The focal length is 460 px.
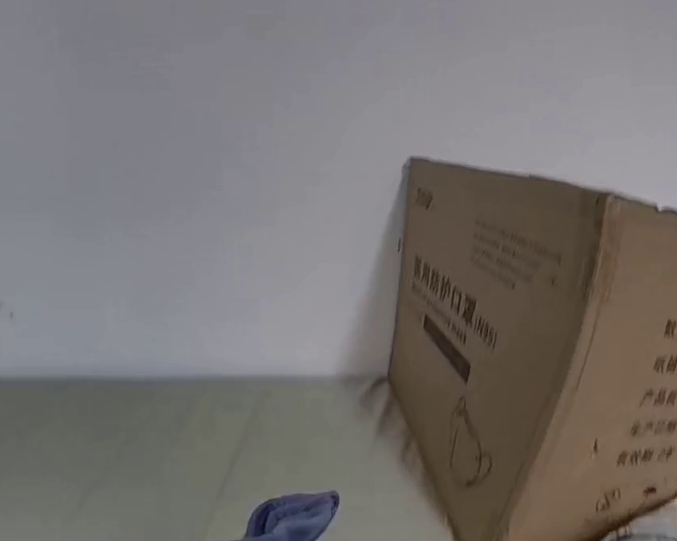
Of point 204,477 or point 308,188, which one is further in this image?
point 308,188

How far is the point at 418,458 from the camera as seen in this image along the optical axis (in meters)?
0.764

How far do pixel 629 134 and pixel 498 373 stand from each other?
2.804ft

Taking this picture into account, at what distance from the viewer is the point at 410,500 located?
652 mm

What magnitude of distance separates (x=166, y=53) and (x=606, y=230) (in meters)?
0.838

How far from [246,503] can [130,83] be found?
2.726ft

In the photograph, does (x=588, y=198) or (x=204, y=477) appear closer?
(x=588, y=198)

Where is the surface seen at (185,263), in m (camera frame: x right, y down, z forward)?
(-0.326, -0.022, 0.948)

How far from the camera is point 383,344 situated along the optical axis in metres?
1.068

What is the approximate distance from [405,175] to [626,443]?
682mm

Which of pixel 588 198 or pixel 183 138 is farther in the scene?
pixel 183 138

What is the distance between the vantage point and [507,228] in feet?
1.848

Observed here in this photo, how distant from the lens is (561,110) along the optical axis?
38.36 inches

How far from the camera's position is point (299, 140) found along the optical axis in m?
0.926

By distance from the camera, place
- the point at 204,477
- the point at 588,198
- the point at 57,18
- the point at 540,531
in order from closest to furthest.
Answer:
the point at 588,198
the point at 540,531
the point at 204,477
the point at 57,18

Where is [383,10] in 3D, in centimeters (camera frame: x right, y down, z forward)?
(10.8, -55.1, 87.8)

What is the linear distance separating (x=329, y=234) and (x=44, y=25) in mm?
779

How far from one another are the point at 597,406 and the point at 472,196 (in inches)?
13.91

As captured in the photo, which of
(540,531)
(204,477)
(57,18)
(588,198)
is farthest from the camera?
(57,18)

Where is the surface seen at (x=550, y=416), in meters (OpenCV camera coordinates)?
(0.230, 0.143, 0.438)

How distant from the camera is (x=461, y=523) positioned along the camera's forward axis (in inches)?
22.89

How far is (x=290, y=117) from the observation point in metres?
0.911

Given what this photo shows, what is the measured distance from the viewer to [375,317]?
3.438 ft
